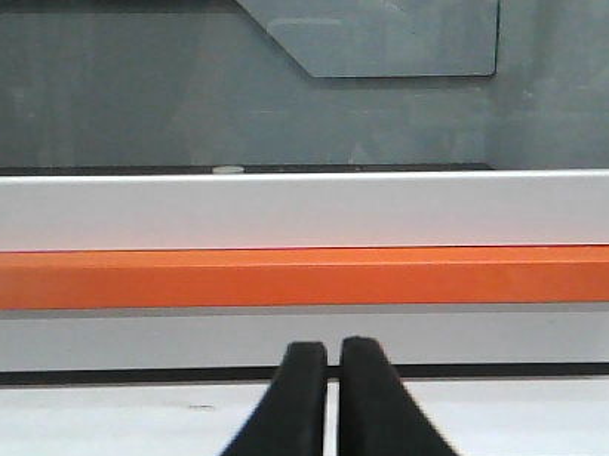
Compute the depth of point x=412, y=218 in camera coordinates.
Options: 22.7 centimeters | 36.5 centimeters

36.5 centimeters

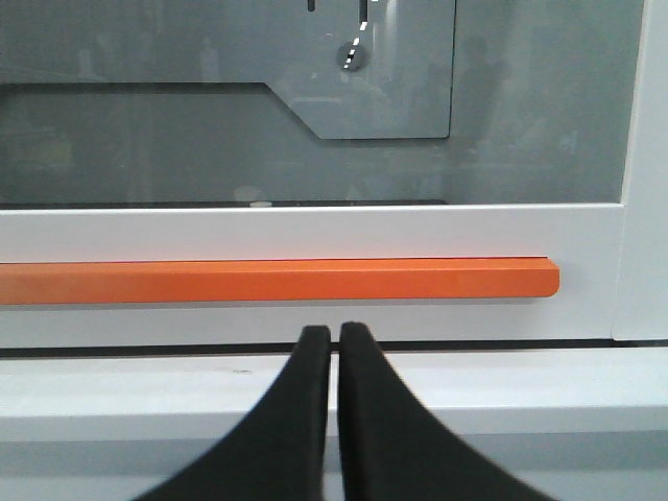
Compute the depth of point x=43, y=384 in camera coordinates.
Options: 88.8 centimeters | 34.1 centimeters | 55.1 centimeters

34.1 centimeters

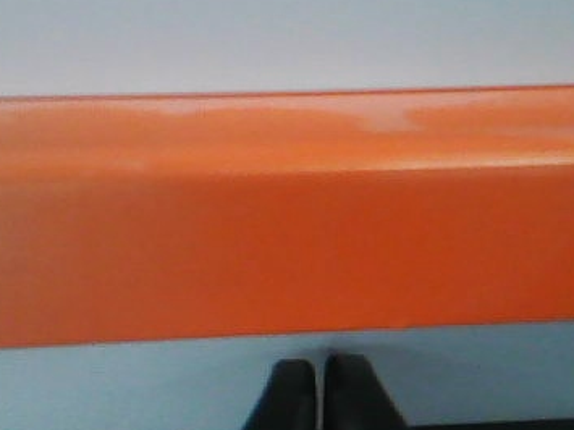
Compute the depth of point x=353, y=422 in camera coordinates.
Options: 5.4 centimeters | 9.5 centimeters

9.5 centimeters

